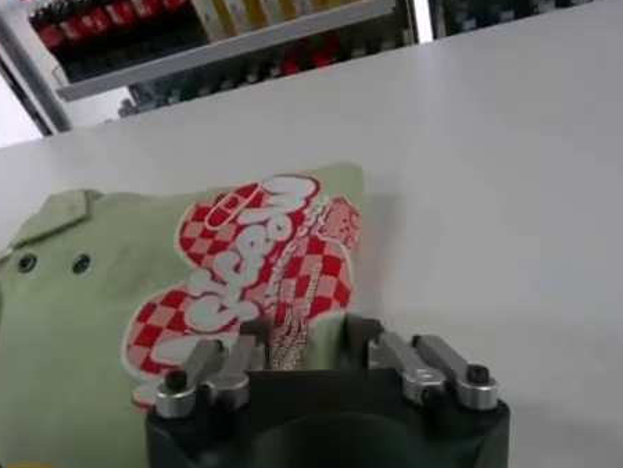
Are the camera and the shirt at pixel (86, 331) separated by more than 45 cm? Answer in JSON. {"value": false}
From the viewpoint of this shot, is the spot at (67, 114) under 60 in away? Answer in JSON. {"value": false}
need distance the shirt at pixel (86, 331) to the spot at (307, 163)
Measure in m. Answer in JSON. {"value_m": 0.200}
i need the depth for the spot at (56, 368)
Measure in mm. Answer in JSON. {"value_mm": 242}
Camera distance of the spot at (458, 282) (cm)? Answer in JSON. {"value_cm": 23.2}
